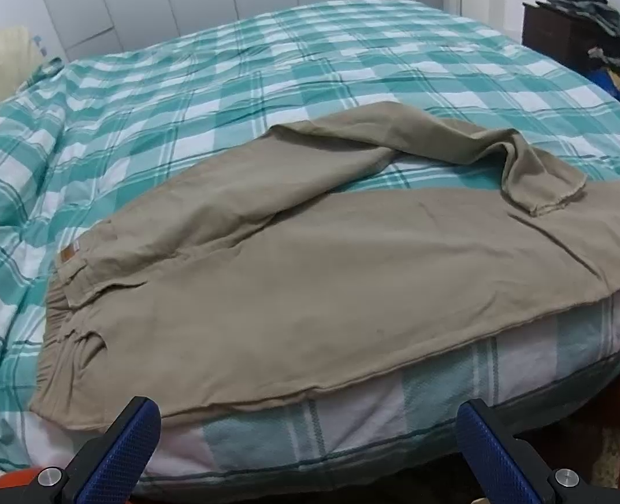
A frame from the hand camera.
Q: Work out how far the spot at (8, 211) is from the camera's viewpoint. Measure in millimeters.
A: around 494 mm
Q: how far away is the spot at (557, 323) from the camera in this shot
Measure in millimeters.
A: around 286 mm
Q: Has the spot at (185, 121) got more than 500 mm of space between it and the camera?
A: yes
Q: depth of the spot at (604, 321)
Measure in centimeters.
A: around 28.7 cm
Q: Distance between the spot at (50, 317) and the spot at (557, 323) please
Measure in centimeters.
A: around 58.0 cm
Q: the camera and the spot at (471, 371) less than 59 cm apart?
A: yes
